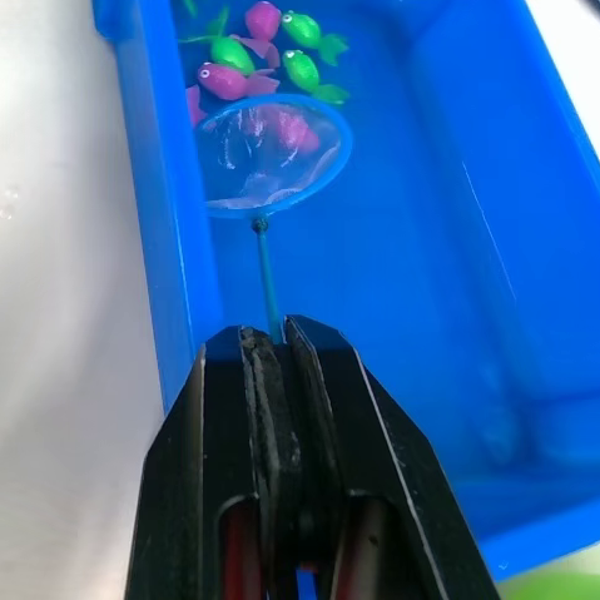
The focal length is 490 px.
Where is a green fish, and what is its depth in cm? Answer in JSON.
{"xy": [303, 73], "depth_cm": 23.3}
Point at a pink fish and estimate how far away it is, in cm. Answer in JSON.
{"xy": [222, 80], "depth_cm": 21.8}
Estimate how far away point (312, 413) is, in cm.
6.7
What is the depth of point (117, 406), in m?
0.183
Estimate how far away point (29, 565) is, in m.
0.157
